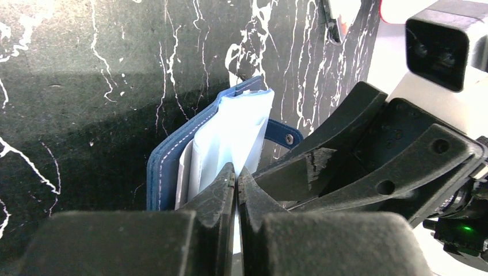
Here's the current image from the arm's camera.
Tell me if the wallet is further right than the fingers.
=> yes
How far past the fingertips, in the pointing direction, is the wallet in centimetres? Number only.
=> 6.1
